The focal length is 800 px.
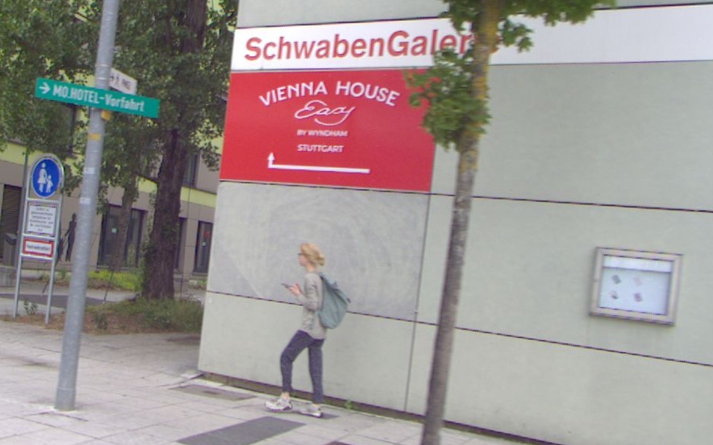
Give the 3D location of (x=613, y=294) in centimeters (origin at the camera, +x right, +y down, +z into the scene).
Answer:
(220, 62, 756)

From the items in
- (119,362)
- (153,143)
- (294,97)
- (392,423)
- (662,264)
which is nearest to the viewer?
(662,264)

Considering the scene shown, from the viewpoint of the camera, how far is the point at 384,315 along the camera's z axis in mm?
8229

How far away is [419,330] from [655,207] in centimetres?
231

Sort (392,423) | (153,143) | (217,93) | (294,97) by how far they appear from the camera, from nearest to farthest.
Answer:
(392,423)
(294,97)
(217,93)
(153,143)

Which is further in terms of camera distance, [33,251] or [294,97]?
[33,251]

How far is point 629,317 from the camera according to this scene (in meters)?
7.44

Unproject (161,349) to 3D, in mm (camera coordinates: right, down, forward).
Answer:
(-2771, 1745, 11035)

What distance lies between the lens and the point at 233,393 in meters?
8.70

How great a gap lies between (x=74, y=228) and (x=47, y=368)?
2136cm

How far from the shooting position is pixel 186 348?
11823 millimetres

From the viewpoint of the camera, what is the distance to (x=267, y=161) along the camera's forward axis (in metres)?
8.87

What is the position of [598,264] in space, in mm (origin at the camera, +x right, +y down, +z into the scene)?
(2088, 367, 7627)

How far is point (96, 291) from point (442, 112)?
1963 centimetres

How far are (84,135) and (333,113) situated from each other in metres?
6.03

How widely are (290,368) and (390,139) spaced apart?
2510mm

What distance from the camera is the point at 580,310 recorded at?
766cm

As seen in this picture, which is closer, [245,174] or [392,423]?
[392,423]

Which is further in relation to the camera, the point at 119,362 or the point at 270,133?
the point at 119,362

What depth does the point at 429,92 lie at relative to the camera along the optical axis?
17.3 feet

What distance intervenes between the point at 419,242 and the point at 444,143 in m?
2.93

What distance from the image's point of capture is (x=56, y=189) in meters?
11.7

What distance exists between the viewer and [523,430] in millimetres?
7662
